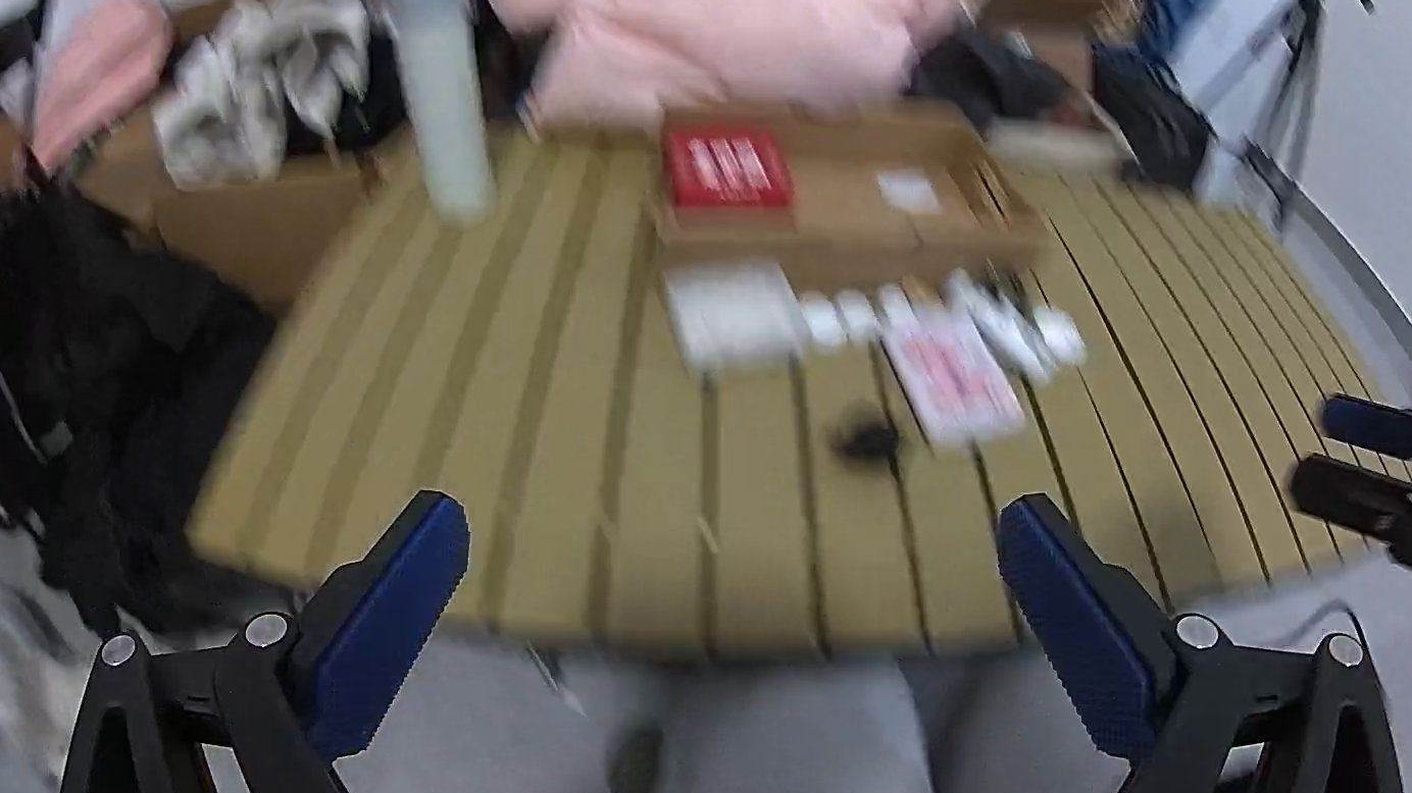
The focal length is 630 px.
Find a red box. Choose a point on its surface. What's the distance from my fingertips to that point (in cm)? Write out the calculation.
Where the fingertips would meet: pixel (727, 480), depth ≈ 13.1 cm
Red box: pixel (714, 165), depth ≈ 54.7 cm
Forward = object depth − fingertip depth = 54.7 − 13.1 = 41.6 cm
Right of the fingertips ≈ -1.2 cm
Down from the fingertips ≈ -16.9 cm
Total distance = √(forward² + right² + down²) = √(41.6² + (-1.2)² + (-16.9)²) = 44.9 cm
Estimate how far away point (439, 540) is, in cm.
9.2
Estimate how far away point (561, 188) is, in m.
0.58
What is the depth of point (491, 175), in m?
0.54
